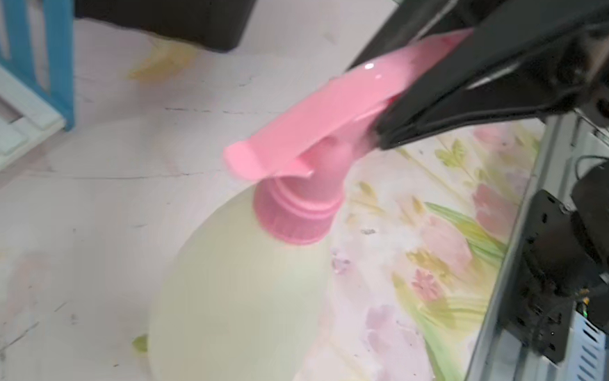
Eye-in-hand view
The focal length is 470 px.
(1) Distance of the spot at (534, 85) from camera < 0.25 m? True or false?
Solution: True
(2) For this image, determine the depth of the spot at (562, 4). In m, please.
Solution: 0.123 m
(3) Report the point-to-point distance between the spot at (38, 182) and the spot at (307, 208). In m, please.
Solution: 0.277 m
(4) Determine whether the spot at (38, 182) is positioned at a distance of less than 0.2 m from the camera. True or false?
Solution: False
(5) From this vantage point, how far off is the spot at (491, 169)? In m, please.
Solution: 0.562 m
